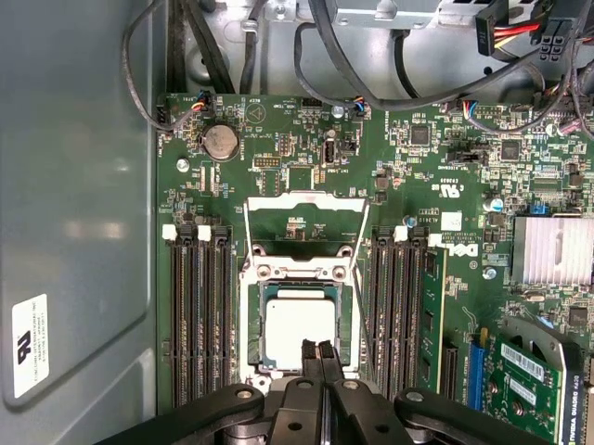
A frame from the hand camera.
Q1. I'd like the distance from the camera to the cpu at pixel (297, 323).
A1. About 228 millimetres.

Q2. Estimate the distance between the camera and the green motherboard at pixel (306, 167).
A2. About 231 millimetres.

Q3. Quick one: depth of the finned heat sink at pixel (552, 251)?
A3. About 227 millimetres.

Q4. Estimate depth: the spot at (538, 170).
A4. About 235 millimetres.

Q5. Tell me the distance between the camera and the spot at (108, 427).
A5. About 188 millimetres.

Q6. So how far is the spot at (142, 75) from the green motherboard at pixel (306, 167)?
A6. About 109 millimetres.

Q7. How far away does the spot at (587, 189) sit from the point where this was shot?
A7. About 236 millimetres.

